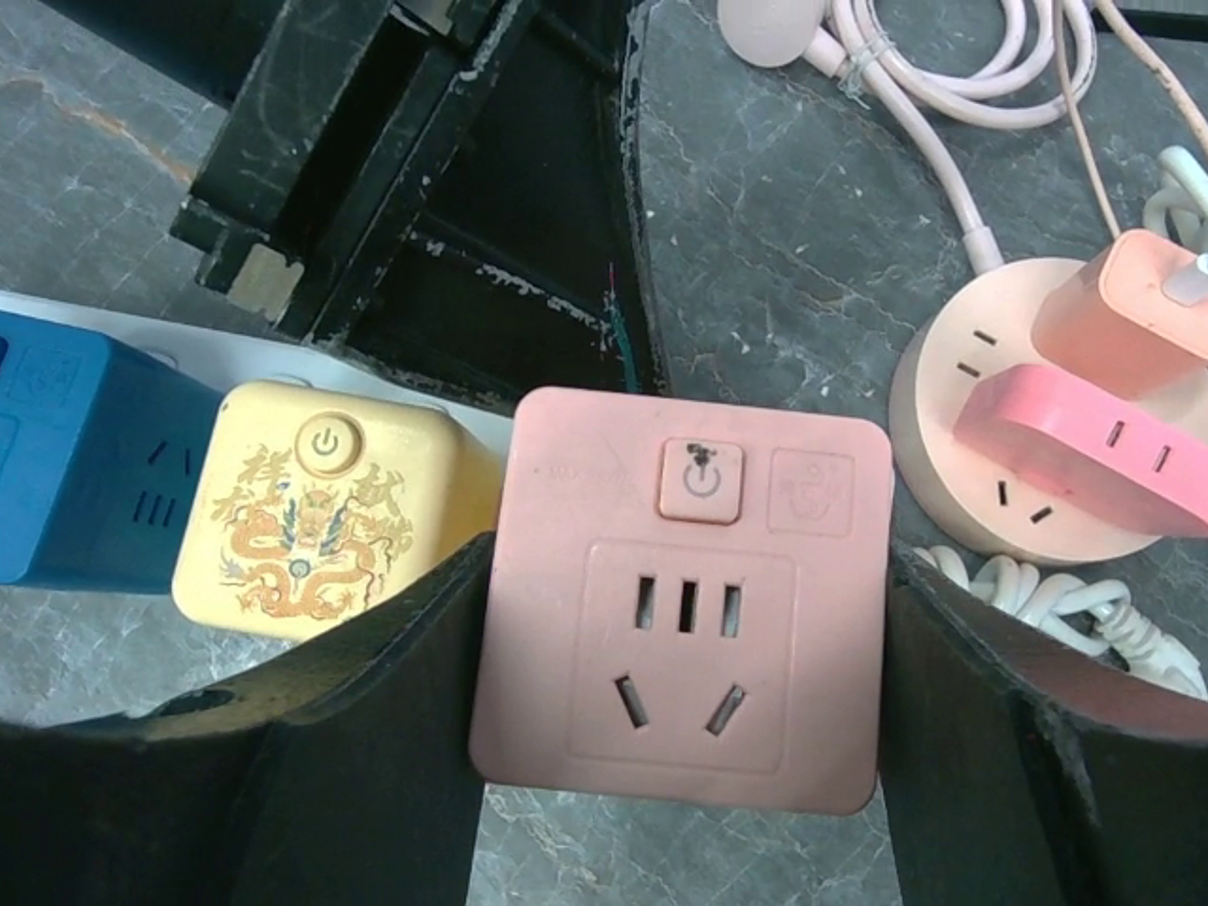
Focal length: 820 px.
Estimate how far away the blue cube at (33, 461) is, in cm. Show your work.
True span ≈ 5.8 cm
Edge pixels: (7, 584), (63, 324)
Span in pixels = √((63 − 7)² + (584 − 324)²) = 266 px
Distance = focal length × true span / span in pixels = 820 × 5.8 / 266 = 17.9 cm
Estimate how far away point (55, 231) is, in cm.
28.2
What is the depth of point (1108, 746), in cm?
5.8
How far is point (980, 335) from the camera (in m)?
0.261
